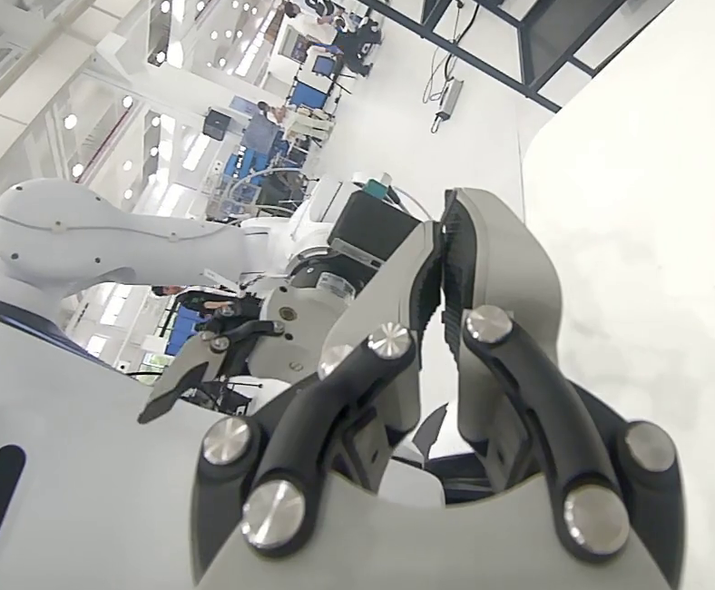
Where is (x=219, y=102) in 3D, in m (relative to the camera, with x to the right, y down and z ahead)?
(-1.720, -2.423, 5.448)

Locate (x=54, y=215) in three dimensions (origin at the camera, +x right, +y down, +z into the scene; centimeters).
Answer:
(-29.6, -7.8, 45.7)

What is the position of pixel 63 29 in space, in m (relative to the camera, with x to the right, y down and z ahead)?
(-3.133, -2.775, 4.527)

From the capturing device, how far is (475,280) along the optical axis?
0.327 feet

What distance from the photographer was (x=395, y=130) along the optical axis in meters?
3.505

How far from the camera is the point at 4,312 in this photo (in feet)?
1.345

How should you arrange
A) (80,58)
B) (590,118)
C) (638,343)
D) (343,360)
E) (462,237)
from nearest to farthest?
1. (343,360)
2. (462,237)
3. (638,343)
4. (590,118)
5. (80,58)

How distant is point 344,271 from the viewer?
1.073 feet

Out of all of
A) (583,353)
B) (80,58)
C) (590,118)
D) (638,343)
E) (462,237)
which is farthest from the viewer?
(80,58)

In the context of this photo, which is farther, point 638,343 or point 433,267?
point 638,343

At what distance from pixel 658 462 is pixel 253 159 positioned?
5.533 meters

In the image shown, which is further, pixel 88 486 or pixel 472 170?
pixel 472 170

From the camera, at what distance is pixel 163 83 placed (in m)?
5.253

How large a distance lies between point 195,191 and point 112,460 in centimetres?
581.2

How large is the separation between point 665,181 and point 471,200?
12.53 inches

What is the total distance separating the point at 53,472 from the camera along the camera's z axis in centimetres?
37.3

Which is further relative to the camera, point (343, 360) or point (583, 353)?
point (583, 353)

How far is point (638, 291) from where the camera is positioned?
1.078 feet

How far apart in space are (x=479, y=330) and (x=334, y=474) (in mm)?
37

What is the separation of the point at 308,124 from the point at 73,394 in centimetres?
523.4

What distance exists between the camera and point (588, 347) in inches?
14.37

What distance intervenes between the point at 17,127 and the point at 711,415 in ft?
18.600

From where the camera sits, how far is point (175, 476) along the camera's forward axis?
43.2 centimetres
